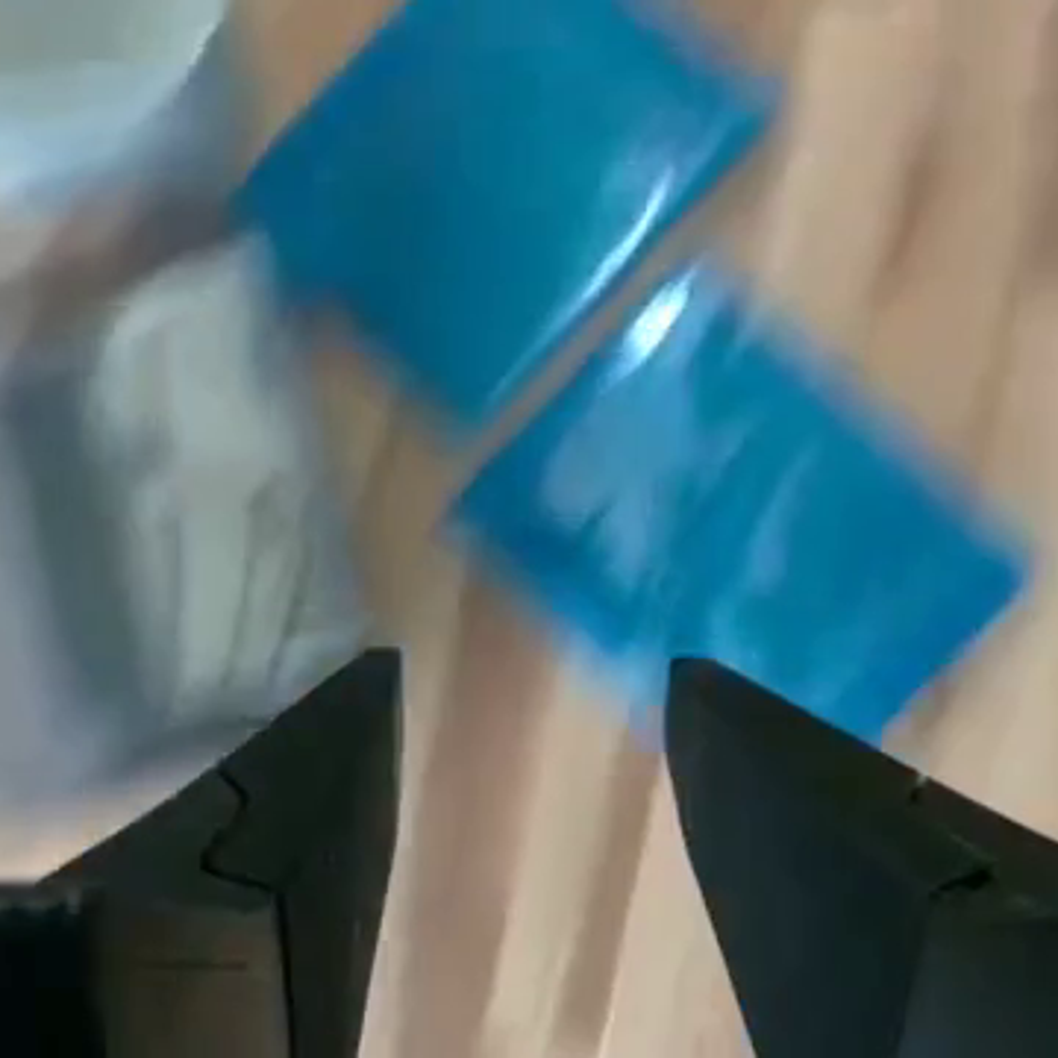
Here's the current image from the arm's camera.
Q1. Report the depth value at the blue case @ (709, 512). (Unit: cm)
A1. 36.5

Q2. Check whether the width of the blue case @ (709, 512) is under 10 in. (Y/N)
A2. Y

